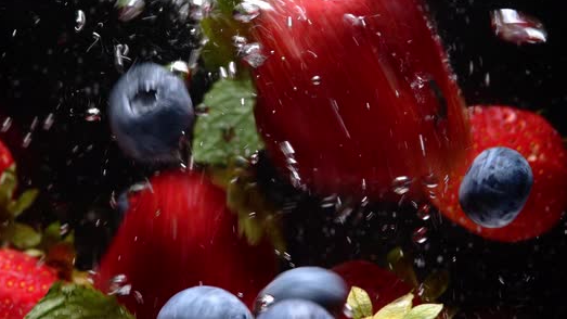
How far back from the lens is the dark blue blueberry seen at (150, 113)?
roughly 15.7 cm
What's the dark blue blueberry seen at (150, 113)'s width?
roughly 1.6 cm
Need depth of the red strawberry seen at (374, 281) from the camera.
roughly 15.8 cm
